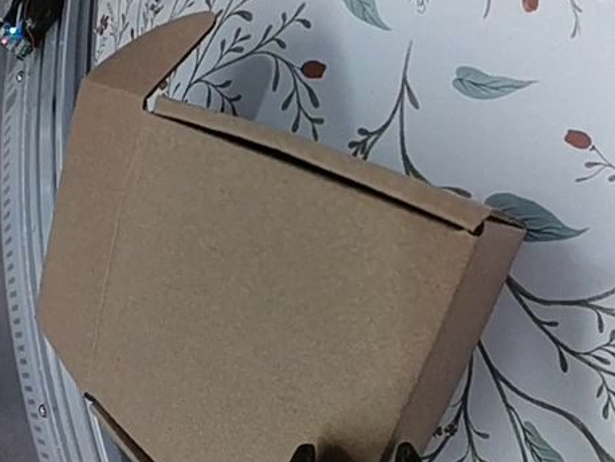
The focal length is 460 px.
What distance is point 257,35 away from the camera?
186 mm

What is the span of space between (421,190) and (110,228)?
100 millimetres

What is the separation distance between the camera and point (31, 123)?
12.43 inches

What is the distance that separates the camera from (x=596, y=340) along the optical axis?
112 mm

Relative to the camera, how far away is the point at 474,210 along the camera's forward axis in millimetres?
77

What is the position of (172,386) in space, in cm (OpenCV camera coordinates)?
(-3.8, 4.3, 11.9)

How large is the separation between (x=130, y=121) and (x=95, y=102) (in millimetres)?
28

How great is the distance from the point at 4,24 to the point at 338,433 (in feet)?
1.398

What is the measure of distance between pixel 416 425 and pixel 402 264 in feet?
0.131

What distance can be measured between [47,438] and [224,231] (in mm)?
310

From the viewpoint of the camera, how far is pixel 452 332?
0.087m

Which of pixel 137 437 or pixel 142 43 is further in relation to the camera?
pixel 142 43

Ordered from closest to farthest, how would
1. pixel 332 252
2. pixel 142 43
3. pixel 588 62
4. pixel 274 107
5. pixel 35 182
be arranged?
pixel 332 252, pixel 588 62, pixel 142 43, pixel 274 107, pixel 35 182

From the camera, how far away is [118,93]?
0.450 ft

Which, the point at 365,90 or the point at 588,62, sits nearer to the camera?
the point at 588,62

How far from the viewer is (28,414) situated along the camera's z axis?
0.315 m

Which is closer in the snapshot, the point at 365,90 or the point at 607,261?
the point at 607,261

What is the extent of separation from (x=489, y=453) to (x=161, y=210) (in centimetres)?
12.6

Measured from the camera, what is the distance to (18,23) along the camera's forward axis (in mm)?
329

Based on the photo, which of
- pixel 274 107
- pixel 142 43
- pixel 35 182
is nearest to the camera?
pixel 142 43

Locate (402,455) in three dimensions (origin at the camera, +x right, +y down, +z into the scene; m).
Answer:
(0.018, 0.045, 0.082)

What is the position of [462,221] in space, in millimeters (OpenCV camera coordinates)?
(27, -2, 77)

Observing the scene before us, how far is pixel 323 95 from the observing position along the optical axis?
0.547 ft
